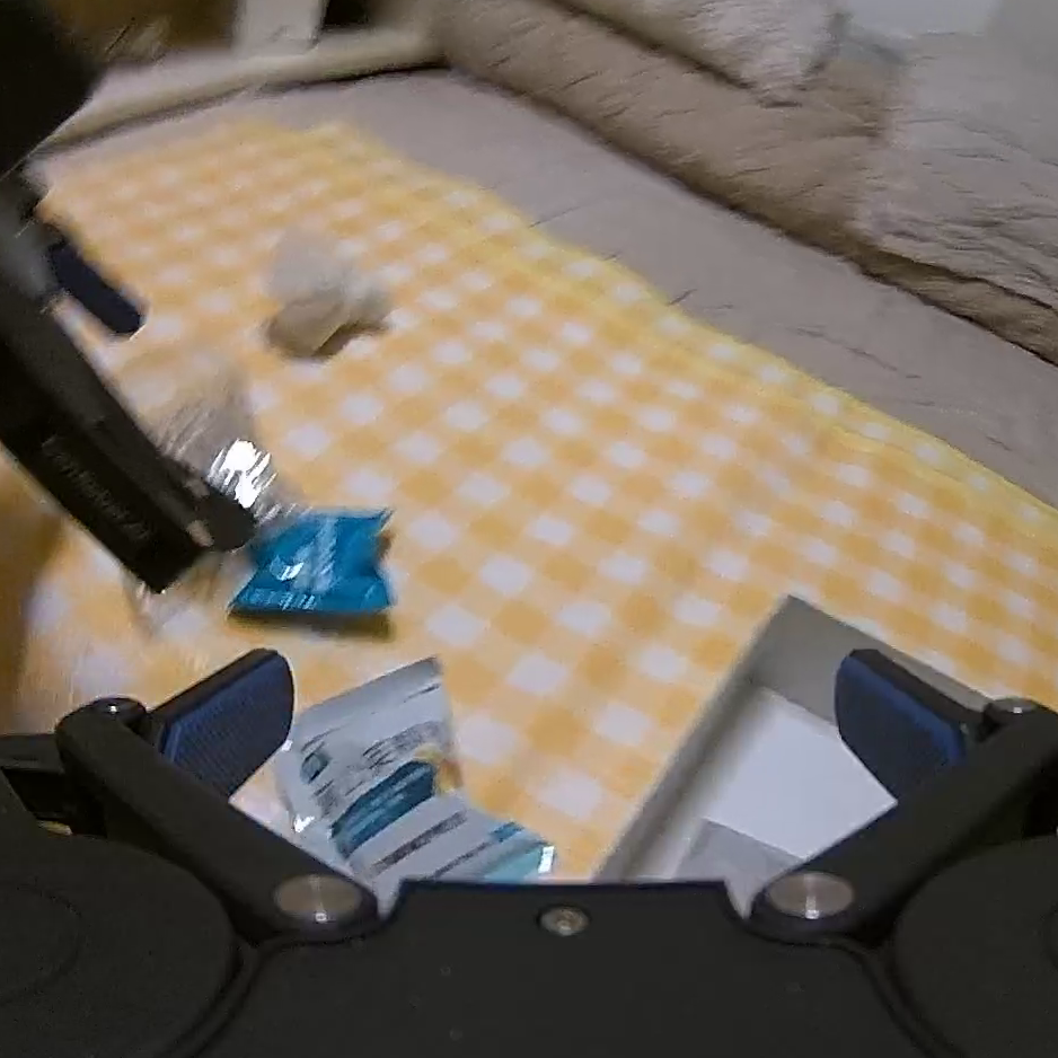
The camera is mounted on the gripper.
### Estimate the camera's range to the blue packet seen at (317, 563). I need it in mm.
~323 millimetres

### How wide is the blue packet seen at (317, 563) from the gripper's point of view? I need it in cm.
~5 centimetres

